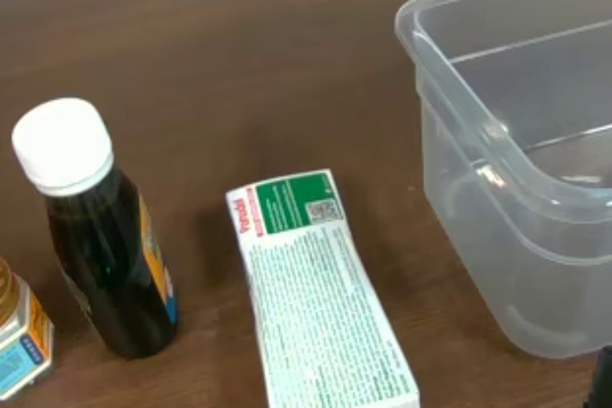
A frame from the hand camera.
Operator: Checking: how far is the bottle at pixel x=97, y=210 from my camera right now (centimetres)? Digits only.
Robot: 22.1
Operator: For a two-finger grasp, how wide is the bottle at pixel x=97, y=210 (centimetres)? Digits only.
Robot: 3.5
